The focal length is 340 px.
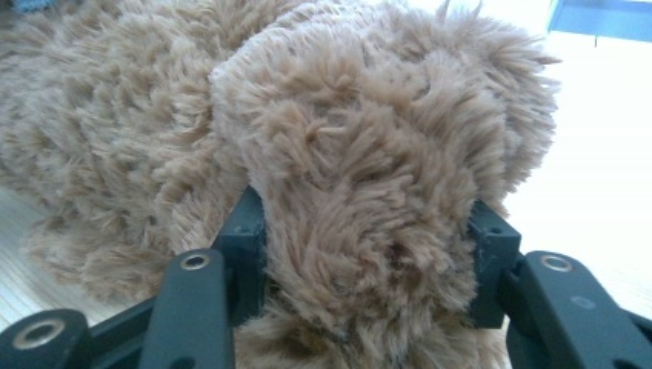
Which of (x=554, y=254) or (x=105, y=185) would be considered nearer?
(x=554, y=254)

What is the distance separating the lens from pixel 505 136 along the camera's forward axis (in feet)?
0.263

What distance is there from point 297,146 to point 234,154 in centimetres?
2.2

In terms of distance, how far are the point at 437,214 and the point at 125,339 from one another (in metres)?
0.068

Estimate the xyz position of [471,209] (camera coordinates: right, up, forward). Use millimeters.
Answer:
(35, -6, 80)

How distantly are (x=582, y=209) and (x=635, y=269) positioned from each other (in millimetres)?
39

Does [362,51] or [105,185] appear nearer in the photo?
[362,51]

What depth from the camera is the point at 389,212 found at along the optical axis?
0.075 meters

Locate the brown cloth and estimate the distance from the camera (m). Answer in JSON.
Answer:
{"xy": [362, 171], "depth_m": 0.077}

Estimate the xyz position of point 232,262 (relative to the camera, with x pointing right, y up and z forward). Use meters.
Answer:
(-0.020, -0.017, 0.074)

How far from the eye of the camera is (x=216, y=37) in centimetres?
12.2

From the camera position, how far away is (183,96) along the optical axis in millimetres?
110

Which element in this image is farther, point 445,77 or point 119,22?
point 119,22

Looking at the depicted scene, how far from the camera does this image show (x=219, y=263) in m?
0.067

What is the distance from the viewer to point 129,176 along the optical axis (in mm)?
115

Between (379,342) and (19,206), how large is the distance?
23.3 cm

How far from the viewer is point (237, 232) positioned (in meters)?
0.073

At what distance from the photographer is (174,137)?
10.8 centimetres
